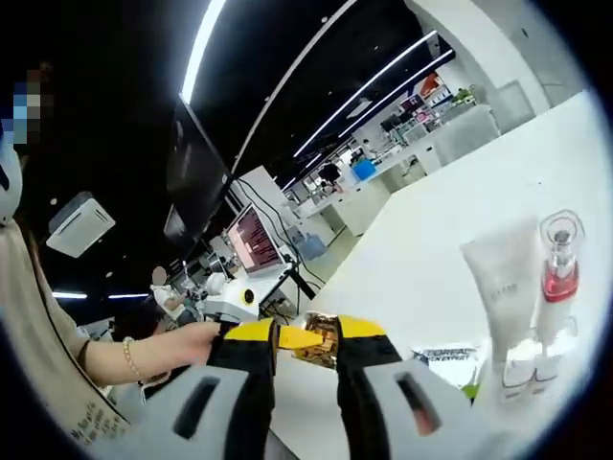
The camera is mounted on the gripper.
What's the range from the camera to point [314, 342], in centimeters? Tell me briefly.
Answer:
18.3 centimetres, roughly.
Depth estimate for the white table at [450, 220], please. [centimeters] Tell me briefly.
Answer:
Somewhere near 43.5 centimetres.
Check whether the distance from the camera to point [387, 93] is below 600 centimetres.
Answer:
yep
